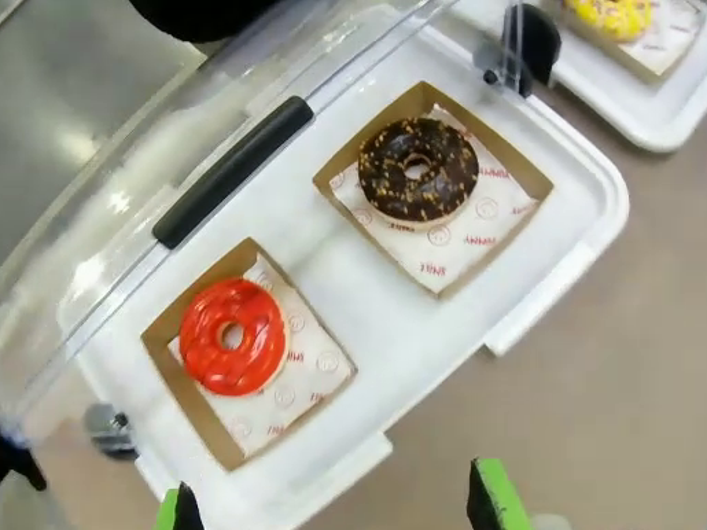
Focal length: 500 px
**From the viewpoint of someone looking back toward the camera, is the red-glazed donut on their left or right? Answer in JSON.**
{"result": "right"}

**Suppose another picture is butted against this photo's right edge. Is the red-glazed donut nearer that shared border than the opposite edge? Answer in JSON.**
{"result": "no"}

